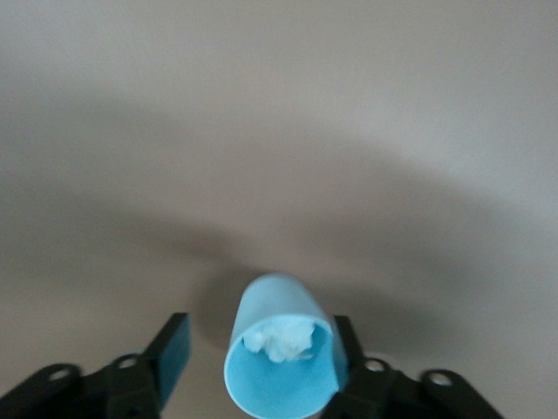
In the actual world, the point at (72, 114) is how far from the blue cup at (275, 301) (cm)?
Approx. 18.5 cm.
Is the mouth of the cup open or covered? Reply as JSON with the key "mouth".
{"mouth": "open"}
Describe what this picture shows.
A light blue cup with something white and fluffy inside sits between two black gripper fingers against a plain pale surface with soft shadows.
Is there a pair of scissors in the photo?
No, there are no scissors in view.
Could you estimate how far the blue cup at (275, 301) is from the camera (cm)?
Approx. 21.9 cm.
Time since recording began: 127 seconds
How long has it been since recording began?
127 seconds
